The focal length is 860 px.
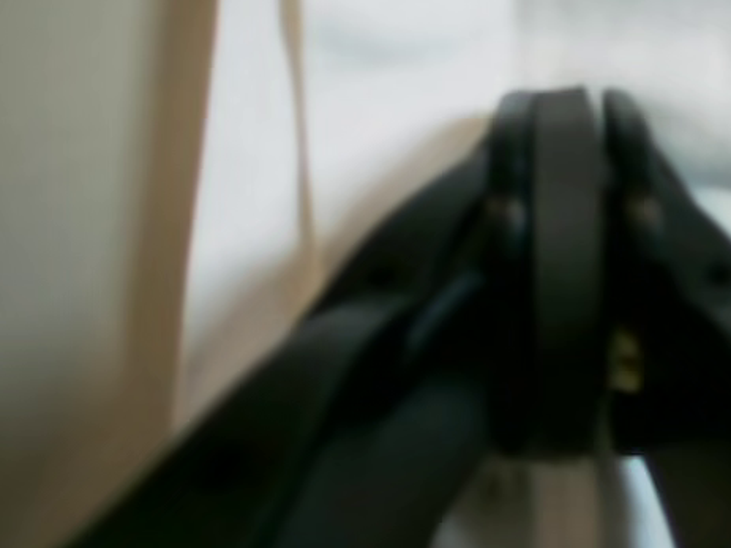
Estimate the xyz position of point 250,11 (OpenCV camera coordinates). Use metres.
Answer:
(-0.018, -0.042, 0.142)

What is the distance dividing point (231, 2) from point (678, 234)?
8.8cm

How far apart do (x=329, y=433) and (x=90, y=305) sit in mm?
99

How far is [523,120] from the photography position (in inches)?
4.31

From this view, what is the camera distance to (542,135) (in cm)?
10.5

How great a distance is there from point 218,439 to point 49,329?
0.102 metres

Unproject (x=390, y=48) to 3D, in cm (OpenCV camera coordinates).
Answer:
(0.4, -3.4, 13.1)

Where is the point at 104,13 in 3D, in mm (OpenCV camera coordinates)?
(-44, -45, 158)

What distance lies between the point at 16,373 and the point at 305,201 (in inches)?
2.50

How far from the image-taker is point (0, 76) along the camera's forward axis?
169mm

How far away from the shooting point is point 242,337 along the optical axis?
14.5cm

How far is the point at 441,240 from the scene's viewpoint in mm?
92

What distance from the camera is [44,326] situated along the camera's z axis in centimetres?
16.4

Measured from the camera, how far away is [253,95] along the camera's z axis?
0.466ft

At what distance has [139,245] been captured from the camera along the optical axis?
0.509 feet

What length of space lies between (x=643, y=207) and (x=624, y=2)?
1.85 inches

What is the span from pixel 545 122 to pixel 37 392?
10.4 centimetres

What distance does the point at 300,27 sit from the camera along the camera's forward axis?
13.6cm
